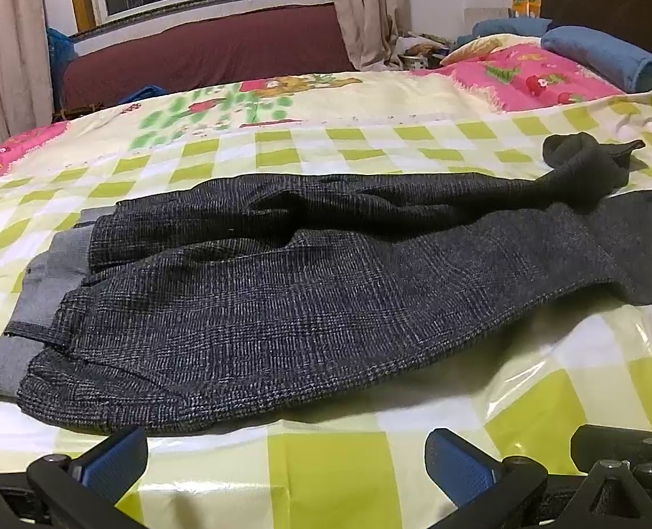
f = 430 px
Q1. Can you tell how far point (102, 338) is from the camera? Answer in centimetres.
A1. 23.9 centimetres.

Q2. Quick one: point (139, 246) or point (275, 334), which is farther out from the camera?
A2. Point (139, 246).

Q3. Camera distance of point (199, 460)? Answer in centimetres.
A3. 16.4 centimetres.

